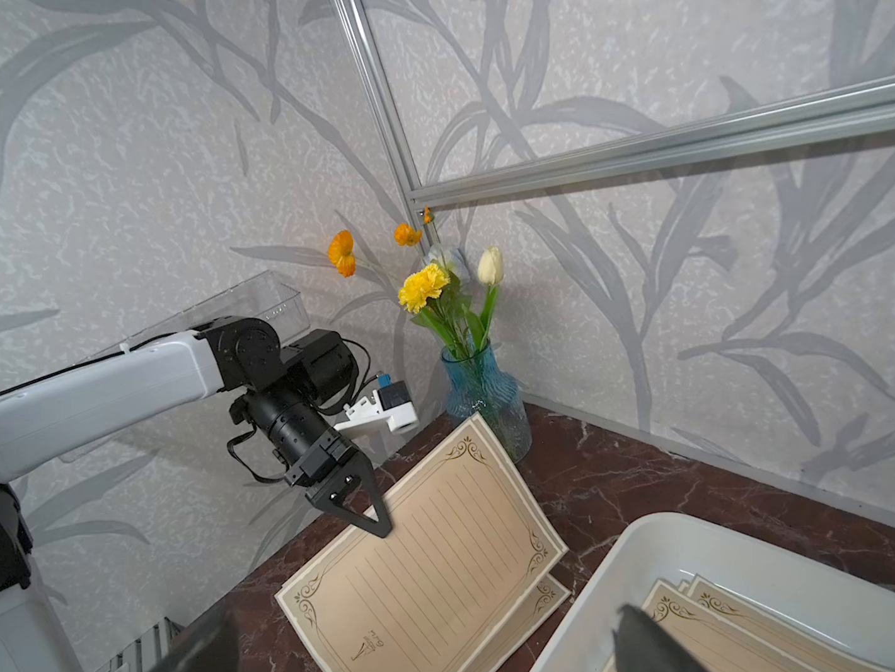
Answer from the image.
**Question:** How far must you still advance to be level with the tan stationery paper at [398, 606]? Tell me briefly.
**Answer:** About 23.2 centimeters along the axis.

**Question:** In this wrist-cam shot, is the tan stationery paper at [398, 606] on the left or the right side of the fingers? Tell me briefly.
**Answer:** It's left for the tan stationery paper at [398, 606].

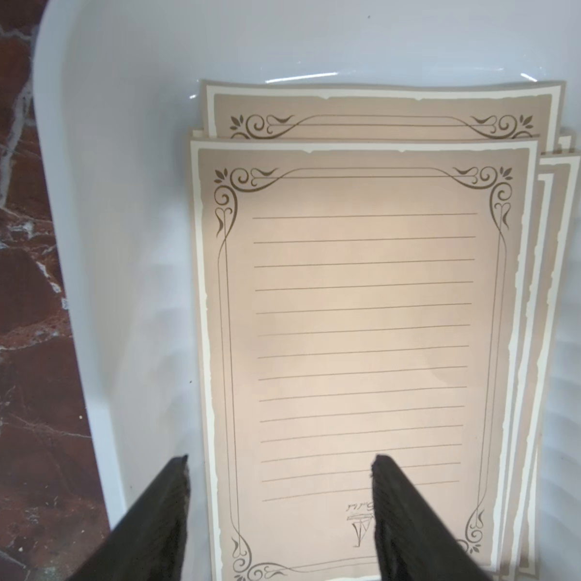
**Question:** How far must you still advance to be level with the tan stationery paper at [361, 247]? Tell me briefly.
**Answer:** About 10.8 centimeters along the axis.

**Question:** In this wrist-cam shot, is the tan stationery paper at [361, 247] on the left or the right side of the fingers? Tell me briefly.
**Answer:** It's right for the tan stationery paper at [361, 247].

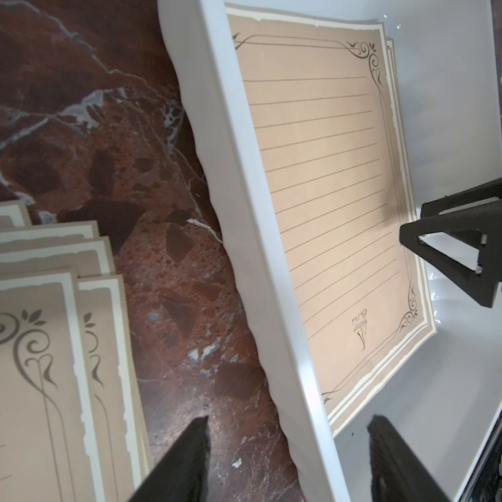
**Question:** How far must you still advance to be level with the paper at [316, 70]? Tell me briefly.
**Answer:** About 17.6 centimeters along the axis.

**Question:** In this wrist-cam shot, is the paper at [316, 70] on the left or the right side of the fingers? Tell me briefly.
**Answer:** It's right for the paper at [316, 70].

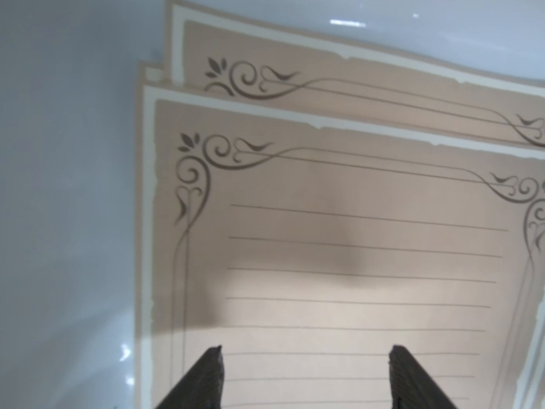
**Question:** How far must you still advance to be level with the tan stationery paper at [235, 57]? Tell me briefly.
**Answer:** About 4.1 centimeters along the axis.

**Question:** In this wrist-cam shot, is the tan stationery paper at [235, 57] on the left or the right side of the fingers? Tell me briefly.
**Answer:** It's left for the tan stationery paper at [235, 57].

